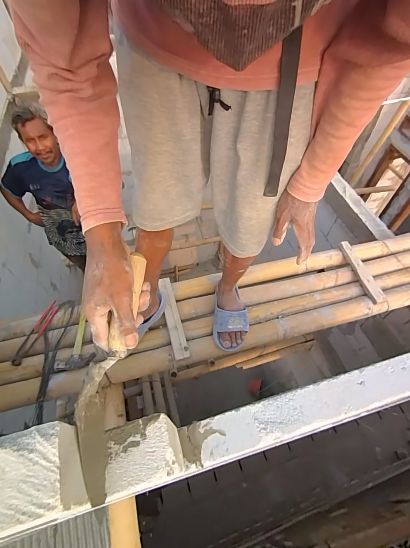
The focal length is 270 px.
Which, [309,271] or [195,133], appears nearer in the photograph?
[195,133]

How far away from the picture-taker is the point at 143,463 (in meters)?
0.349

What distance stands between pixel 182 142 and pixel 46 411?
0.792m

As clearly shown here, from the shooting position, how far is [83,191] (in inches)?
12.52

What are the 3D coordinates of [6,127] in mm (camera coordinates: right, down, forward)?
(-1361, -1003, 1876)

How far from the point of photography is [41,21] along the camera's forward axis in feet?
0.777

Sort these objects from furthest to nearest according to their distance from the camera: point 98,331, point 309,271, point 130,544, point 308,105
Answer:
1. point 309,271
2. point 130,544
3. point 308,105
4. point 98,331

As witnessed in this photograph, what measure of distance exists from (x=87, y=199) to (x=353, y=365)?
1799 millimetres

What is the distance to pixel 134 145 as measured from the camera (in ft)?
1.649

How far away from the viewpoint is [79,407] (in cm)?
30.4

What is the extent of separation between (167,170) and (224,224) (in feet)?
0.551

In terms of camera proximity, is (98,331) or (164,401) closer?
(98,331)

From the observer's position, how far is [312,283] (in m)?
1.035

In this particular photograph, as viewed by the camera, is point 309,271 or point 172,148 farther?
point 309,271

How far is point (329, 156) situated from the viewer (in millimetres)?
419

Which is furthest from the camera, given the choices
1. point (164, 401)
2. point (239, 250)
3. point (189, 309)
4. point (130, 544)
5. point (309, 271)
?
point (164, 401)

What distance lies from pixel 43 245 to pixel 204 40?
2352mm

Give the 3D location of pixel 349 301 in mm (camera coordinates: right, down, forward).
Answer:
(525, 101, 991)

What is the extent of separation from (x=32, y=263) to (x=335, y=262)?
1948 mm

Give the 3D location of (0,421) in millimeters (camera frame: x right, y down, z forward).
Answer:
(-952, 688, 1274)

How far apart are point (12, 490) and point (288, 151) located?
1.723ft

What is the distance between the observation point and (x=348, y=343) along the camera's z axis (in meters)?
1.724

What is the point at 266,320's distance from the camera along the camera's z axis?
0.964 m
